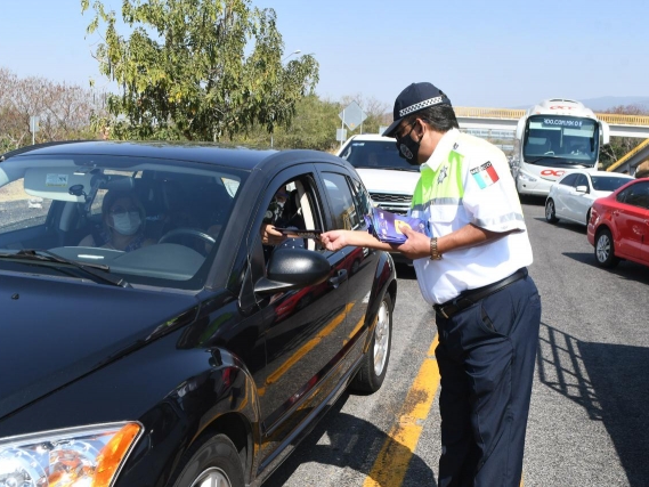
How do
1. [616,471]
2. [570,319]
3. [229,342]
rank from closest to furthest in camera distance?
[229,342], [616,471], [570,319]

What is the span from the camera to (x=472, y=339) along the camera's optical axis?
2826 mm

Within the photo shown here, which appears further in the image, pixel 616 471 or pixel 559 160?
pixel 559 160

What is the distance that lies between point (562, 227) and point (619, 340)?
11332 millimetres

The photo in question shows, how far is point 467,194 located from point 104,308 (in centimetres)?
140

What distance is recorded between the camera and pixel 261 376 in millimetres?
2788

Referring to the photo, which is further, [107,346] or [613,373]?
[613,373]

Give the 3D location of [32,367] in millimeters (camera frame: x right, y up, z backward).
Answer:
(-851, -362, -2036)

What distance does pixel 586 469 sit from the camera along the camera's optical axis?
3.98 meters

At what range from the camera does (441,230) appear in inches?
110

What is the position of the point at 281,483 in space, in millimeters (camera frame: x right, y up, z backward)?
(-224, -1239, -3622)

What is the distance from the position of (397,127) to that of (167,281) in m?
1.11

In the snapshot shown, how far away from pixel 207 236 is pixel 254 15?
1293 centimetres

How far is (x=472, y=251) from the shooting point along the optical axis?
277cm

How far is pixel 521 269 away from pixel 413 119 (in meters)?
0.75

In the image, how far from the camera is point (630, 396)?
16.9ft

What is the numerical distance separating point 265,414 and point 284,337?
35 centimetres

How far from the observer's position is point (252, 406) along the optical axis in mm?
2635

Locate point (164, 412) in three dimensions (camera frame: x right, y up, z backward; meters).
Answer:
(-0.48, -0.50, -2.09)

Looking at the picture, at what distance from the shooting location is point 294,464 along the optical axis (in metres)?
3.84

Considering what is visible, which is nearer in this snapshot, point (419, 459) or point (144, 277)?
point (144, 277)

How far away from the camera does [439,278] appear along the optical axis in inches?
113

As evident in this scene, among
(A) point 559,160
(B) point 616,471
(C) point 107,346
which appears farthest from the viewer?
(A) point 559,160
